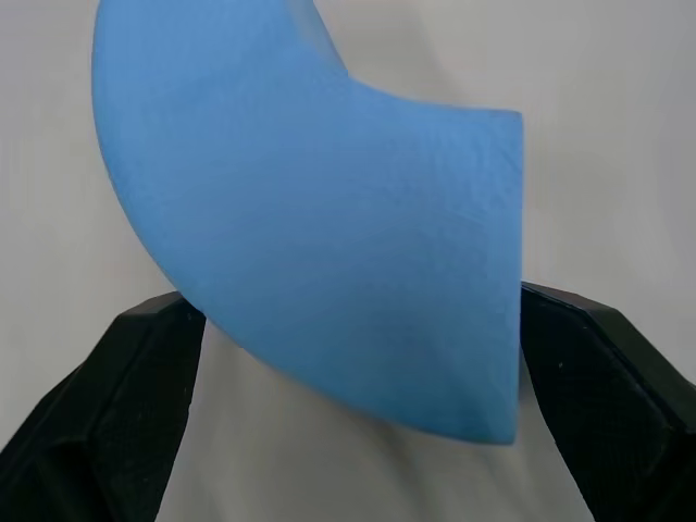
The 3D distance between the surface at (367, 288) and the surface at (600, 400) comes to 4 cm.
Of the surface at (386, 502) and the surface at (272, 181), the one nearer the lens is the surface at (272, 181).
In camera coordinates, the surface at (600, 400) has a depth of 7 cm.
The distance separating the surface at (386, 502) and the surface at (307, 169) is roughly 7 cm.
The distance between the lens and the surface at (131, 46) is 8 cm.
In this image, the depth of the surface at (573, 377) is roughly 7 cm.
